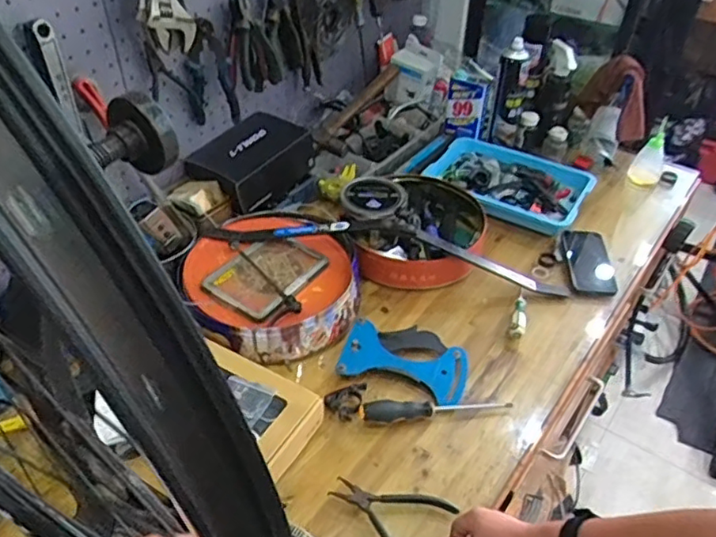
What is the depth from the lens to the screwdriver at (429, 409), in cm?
87.3
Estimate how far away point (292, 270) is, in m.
0.965
